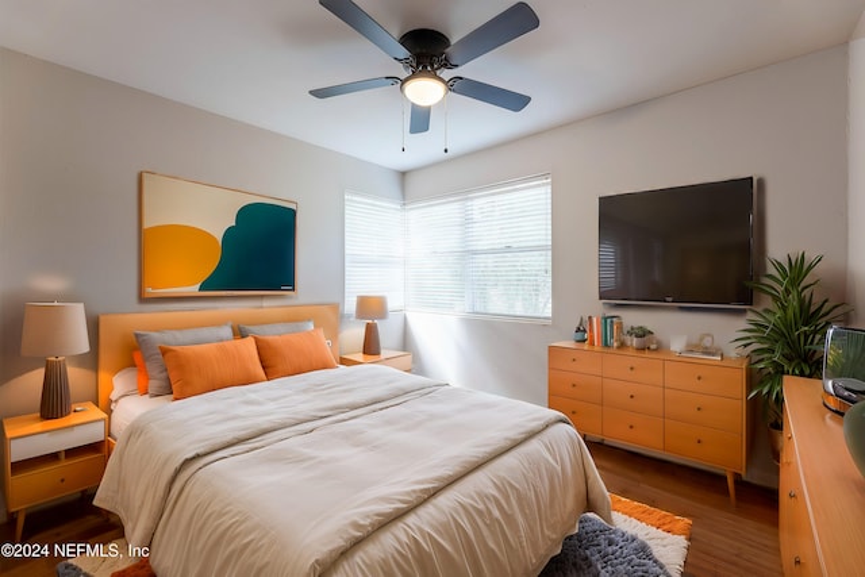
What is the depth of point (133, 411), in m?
2.40
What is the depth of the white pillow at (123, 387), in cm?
259.4
